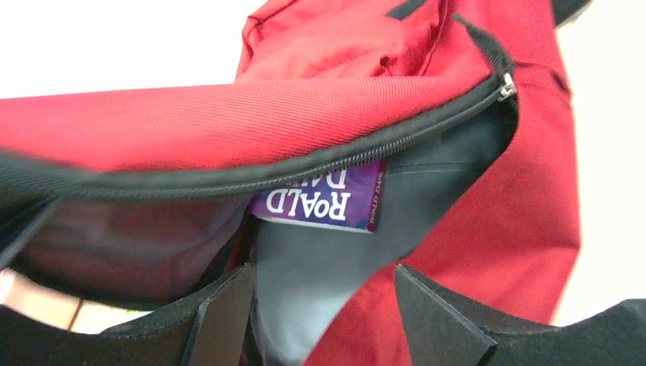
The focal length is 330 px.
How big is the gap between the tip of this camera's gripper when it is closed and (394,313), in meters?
0.100

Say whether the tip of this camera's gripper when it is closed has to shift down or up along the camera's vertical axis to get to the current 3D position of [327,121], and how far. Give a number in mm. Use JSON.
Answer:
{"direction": "up", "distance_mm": 61}

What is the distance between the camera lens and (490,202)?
0.179 m

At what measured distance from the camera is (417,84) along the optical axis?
0.144 meters

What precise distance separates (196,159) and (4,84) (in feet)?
2.318

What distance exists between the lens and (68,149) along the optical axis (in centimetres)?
10.7

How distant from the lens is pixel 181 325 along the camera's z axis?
7.4 cm

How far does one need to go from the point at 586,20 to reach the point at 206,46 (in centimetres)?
50.8

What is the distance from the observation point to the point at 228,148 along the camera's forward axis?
11.8 cm

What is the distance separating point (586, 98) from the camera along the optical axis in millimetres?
237

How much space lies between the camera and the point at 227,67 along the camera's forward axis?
0.579 m

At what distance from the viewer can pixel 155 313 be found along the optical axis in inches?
3.38

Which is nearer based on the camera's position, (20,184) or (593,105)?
(20,184)

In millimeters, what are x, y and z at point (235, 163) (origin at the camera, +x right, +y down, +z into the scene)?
(-34, -9, 121)

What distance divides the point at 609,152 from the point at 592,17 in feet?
0.378

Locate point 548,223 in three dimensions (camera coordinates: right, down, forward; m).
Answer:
(0.124, 0.021, 0.185)

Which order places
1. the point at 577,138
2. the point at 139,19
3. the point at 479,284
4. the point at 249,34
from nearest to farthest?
the point at 479,284
the point at 577,138
the point at 249,34
the point at 139,19

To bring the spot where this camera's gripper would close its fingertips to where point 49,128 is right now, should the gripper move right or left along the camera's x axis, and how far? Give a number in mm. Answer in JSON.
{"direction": "left", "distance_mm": 90}

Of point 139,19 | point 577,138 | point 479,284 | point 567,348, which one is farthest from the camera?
point 139,19

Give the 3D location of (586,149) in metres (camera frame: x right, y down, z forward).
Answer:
(0.179, -0.027, 0.226)

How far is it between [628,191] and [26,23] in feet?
2.424

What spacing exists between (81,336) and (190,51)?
0.599 metres

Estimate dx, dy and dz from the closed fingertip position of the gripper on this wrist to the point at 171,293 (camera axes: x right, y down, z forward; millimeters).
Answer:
(-109, 39, 86)

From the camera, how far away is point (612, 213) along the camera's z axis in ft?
0.680

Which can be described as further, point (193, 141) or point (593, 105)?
point (593, 105)

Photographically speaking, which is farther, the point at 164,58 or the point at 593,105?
the point at 164,58
